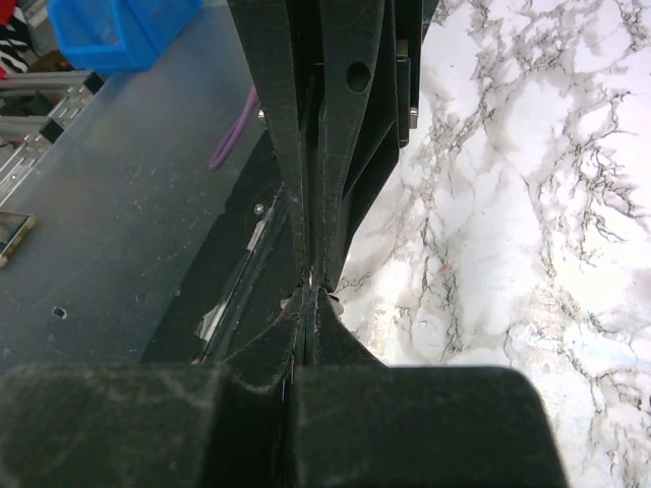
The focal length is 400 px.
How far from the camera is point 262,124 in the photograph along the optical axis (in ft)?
1.649

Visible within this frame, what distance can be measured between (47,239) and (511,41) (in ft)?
2.024

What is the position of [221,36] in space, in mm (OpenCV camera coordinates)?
(-178, -350, 659)

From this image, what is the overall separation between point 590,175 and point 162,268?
418 millimetres

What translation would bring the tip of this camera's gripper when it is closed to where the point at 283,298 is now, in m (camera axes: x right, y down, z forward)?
(-0.035, 0.028, 0.213)

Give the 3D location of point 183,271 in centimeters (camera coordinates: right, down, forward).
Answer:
(-14.9, 2.6, 40.9)

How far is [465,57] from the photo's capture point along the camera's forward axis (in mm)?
468

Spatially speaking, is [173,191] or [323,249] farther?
[173,191]

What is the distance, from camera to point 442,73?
46.4cm

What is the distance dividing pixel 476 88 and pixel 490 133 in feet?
0.235

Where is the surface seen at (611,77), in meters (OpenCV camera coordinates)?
(0.281, -0.167, 0.391)

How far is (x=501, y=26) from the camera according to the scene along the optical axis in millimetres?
480

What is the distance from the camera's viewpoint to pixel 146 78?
653mm

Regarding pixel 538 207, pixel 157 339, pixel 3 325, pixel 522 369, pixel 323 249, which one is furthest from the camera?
pixel 3 325

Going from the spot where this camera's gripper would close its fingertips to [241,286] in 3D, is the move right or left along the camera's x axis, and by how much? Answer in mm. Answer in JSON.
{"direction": "left", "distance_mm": 76}

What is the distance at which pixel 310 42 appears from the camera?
148 mm

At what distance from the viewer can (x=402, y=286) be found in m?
0.336

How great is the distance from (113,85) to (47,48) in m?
1.390

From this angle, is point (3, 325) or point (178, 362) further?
point (3, 325)

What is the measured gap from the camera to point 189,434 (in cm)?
3.2

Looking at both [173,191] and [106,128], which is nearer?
[173,191]

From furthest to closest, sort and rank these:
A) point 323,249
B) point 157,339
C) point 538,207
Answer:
point 157,339, point 538,207, point 323,249

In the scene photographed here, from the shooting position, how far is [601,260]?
301mm

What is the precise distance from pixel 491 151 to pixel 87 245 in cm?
46.3

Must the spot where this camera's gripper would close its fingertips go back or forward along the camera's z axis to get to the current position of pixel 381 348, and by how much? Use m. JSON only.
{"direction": "forward", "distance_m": 0.164}

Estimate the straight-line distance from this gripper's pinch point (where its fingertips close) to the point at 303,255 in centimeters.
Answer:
1.8

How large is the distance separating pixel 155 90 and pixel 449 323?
1.879 ft
